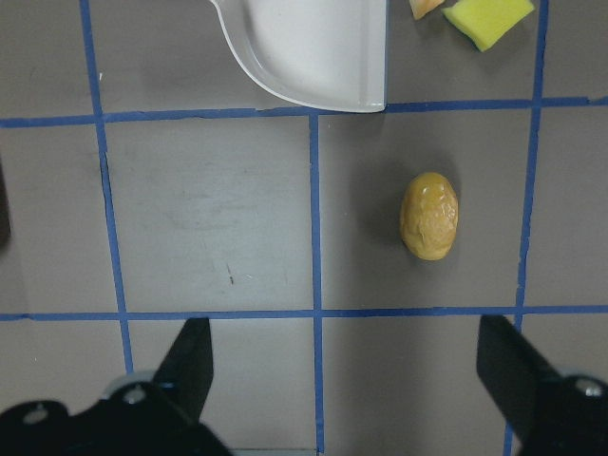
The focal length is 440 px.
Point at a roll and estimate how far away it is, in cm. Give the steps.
Location: (429, 216)
Opposite edges: (428, 172), (428, 260)
Size in pixels = 260 - 172 = 88 px
Actual size ~ 9.2 cm
Depth = focal length * actual size / size in pixels = 440 * 9.2 / 88 = 46.0 cm
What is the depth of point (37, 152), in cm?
50.4
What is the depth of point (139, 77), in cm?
49.0
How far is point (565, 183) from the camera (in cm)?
48.7
